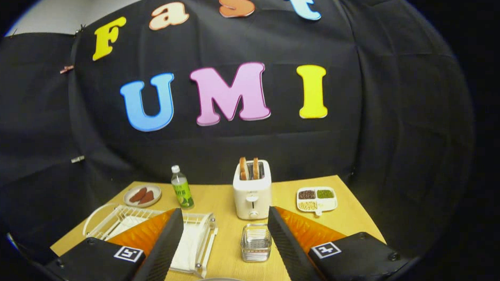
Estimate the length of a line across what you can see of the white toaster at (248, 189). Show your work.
True size ~ 11.1 cm
Edges: (234, 190), (271, 189)
Apparent size = sqrt((271 - 234)**2 + (190 - 189)**2) = 37 px
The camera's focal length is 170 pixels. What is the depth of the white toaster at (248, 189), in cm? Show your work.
Depth = focal length * true size / apparent size = 170 * 11.1 / 37 = 51.0 cm
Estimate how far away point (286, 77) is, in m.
0.734
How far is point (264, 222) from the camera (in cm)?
51.8
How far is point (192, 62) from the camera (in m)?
0.738
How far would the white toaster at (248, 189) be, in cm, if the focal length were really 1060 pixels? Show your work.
Depth = focal length * true size / apparent size = 1060 * 11.1 / 37 = 318.0 cm
